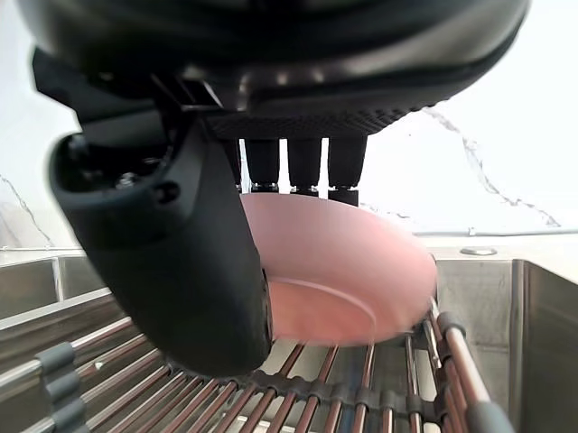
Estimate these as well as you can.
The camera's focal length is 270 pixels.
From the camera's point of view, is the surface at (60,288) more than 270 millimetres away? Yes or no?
Yes.
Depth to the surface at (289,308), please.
125 millimetres.
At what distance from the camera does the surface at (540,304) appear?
195 millimetres.
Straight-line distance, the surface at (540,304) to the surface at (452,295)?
59 millimetres.
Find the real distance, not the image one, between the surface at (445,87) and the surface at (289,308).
102 millimetres.
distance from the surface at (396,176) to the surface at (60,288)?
651 millimetres.
